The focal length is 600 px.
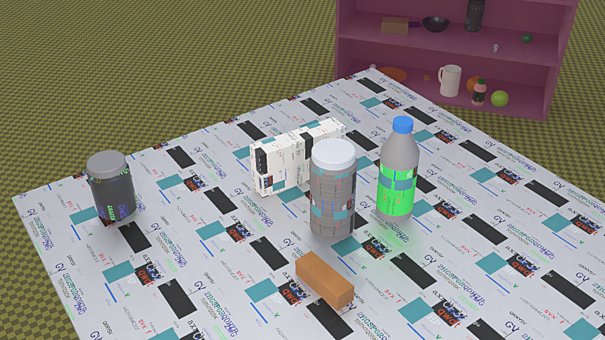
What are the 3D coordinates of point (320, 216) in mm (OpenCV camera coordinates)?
(27, 70, 900)

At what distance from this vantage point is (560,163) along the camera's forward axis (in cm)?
218.0

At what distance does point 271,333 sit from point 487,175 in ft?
1.624

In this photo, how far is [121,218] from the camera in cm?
97.0

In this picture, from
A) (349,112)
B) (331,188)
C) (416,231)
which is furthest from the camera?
(349,112)

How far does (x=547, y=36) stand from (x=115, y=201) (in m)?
2.059

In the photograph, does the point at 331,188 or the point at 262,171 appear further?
the point at 262,171

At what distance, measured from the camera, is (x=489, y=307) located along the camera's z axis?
0.825m

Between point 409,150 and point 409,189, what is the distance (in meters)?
0.072

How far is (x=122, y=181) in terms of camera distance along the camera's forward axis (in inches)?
36.85

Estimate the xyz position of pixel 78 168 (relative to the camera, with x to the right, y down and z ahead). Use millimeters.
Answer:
(-813, -6, 2190)

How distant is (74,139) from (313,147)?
68.13 inches

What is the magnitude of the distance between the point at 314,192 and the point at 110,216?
0.338 metres

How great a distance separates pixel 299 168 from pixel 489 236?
325 millimetres

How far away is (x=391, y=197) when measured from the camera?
0.934m

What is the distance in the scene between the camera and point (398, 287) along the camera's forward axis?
85.5 cm

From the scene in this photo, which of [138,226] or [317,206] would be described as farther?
[138,226]

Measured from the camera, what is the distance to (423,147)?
3.702 feet

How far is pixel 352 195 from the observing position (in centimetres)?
88.5

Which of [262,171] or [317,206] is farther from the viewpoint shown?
[262,171]

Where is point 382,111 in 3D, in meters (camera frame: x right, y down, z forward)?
(0.163, -0.119, 1.231)

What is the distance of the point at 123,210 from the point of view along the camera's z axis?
3.160 feet

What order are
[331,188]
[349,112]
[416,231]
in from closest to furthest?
[331,188]
[416,231]
[349,112]
